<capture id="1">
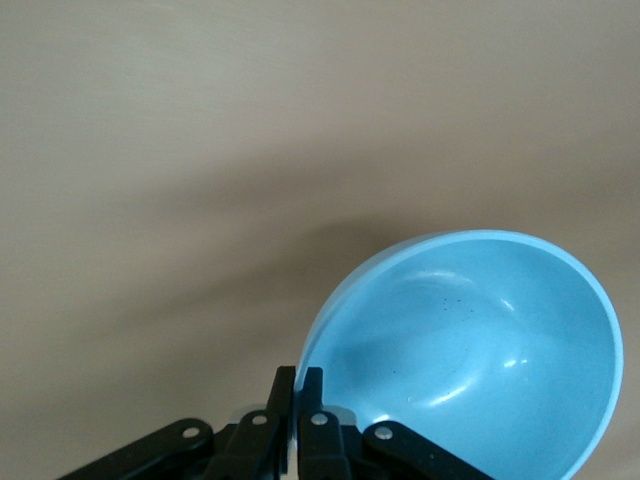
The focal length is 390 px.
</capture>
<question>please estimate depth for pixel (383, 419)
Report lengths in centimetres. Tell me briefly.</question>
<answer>Estimated at 18.6 cm.</answer>
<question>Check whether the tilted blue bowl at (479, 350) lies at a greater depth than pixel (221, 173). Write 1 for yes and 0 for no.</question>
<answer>0</answer>
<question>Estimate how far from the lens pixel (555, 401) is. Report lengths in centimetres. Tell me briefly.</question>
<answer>Somewhere near 16.7 cm.</answer>
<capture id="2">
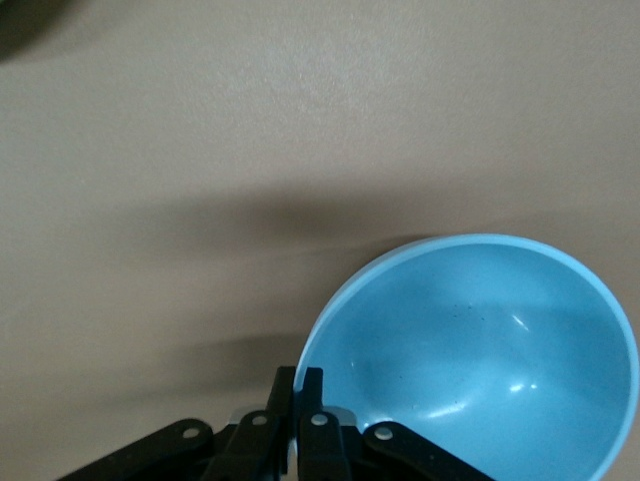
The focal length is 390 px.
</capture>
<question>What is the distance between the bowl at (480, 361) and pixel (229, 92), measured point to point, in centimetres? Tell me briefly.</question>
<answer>Roughly 16.9 cm.</answer>
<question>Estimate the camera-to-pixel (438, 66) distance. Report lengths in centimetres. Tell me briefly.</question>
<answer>16.7 cm or so.</answer>
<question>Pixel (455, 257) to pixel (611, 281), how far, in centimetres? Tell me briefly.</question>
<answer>roughly 9.4 cm</answer>
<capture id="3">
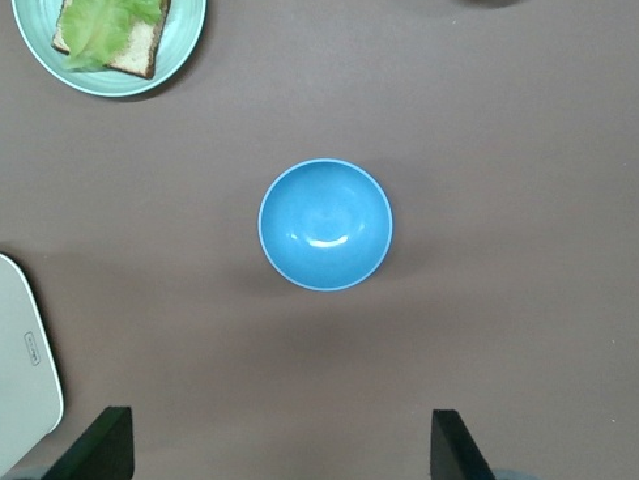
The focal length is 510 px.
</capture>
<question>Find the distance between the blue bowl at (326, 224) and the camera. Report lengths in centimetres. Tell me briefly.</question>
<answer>Roughly 54.7 cm.</answer>
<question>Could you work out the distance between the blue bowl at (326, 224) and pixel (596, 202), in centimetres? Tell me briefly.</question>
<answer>Close to 29.5 cm.</answer>
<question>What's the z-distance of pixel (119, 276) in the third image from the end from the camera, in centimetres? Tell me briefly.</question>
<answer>About 27.9 cm.</answer>
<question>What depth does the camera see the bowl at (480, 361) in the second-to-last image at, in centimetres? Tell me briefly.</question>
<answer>Around 18.4 cm.</answer>
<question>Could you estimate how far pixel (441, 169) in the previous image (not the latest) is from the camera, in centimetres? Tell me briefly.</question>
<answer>Approximately 17.7 cm.</answer>
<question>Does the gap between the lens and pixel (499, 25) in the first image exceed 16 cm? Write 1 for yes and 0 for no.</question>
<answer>1</answer>
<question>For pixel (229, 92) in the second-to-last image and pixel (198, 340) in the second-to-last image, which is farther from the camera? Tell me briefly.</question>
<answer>Pixel (198, 340) in the second-to-last image.</answer>
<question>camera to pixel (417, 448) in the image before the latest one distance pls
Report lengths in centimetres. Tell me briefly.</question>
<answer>The camera is 10.2 cm from pixel (417, 448) in the image before the latest one.</answer>
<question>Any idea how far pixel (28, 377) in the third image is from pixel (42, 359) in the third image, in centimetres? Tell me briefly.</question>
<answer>They're about 3.4 cm apart.</answer>
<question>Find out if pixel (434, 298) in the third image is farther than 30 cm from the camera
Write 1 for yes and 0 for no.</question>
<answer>1</answer>
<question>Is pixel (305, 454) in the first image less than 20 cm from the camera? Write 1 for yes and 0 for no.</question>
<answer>1</answer>
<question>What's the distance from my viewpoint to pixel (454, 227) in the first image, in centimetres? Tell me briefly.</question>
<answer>Estimated at 32.9 cm.</answer>
